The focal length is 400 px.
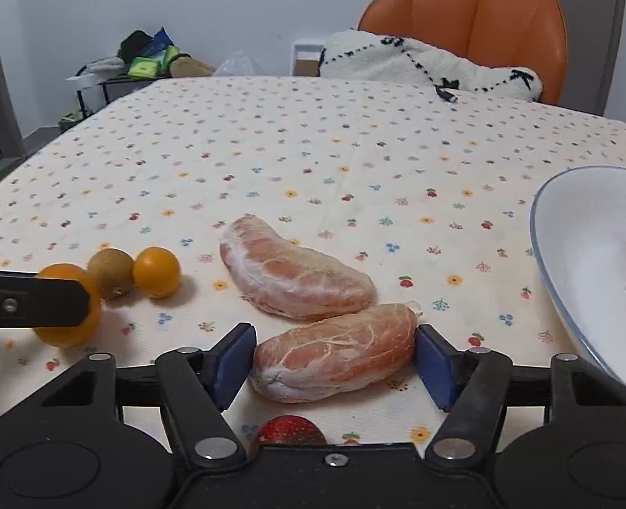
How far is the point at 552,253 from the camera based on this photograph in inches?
6.64

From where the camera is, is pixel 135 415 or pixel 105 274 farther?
pixel 105 274

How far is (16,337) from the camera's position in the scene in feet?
0.567

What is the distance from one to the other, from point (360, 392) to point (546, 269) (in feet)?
0.293

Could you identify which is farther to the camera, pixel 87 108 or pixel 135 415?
pixel 87 108

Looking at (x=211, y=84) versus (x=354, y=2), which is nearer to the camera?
(x=211, y=84)

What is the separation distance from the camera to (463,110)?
1.244 ft

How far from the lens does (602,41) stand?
45.70 inches

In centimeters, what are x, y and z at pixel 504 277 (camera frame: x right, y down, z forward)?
(10.0, 1.3, 19.6)

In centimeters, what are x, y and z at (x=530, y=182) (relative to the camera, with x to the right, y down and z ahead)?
(15.9, -5.2, 26.5)

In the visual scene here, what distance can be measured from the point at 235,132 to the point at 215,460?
327mm

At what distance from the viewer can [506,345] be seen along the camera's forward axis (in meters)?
0.163

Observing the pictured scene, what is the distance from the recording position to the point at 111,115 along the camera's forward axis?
16.18 inches

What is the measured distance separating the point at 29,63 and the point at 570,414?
2901 mm

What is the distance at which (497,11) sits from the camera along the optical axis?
2.253 feet

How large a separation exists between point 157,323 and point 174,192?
0.390ft

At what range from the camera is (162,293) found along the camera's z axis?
187 mm
